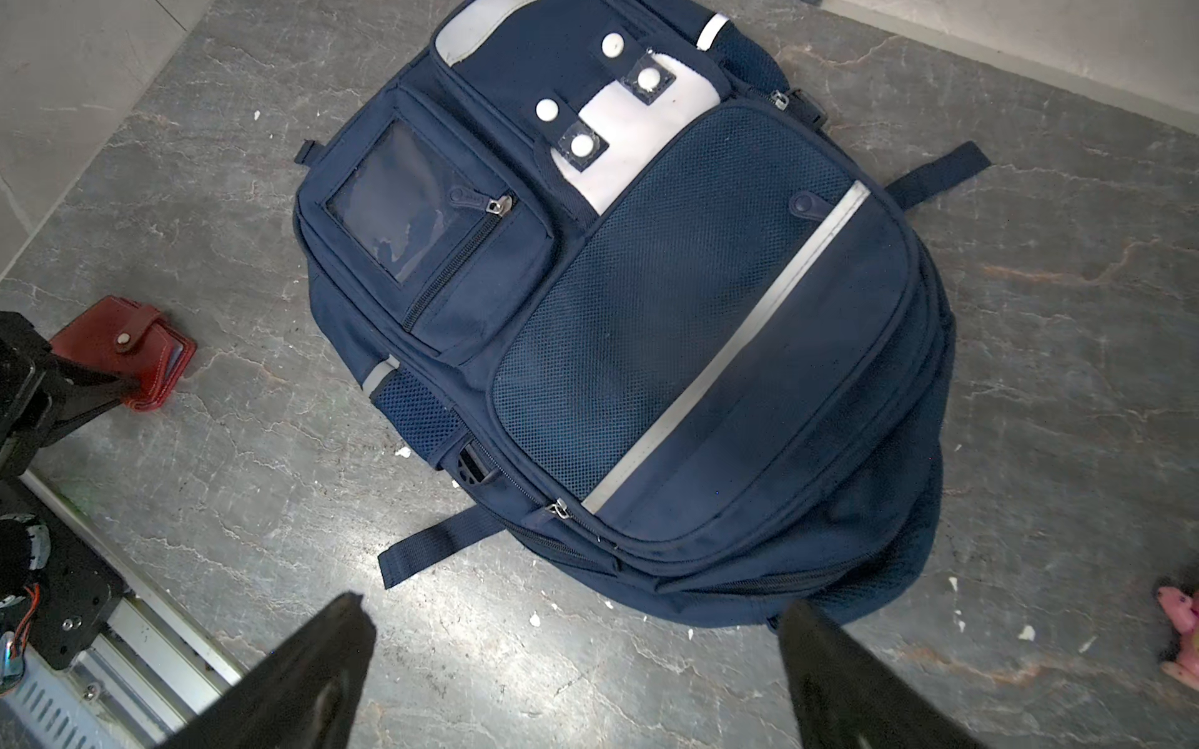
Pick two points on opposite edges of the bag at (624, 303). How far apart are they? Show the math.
Physical span ~ 41.6 cm
Endpoints: (308, 264), (952, 345)
Span in pixels = sqrt((952 - 308)**2 + (345 - 264)**2) = 649 px
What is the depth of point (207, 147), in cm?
43.8
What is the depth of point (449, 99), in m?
0.289
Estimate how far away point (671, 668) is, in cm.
29.1
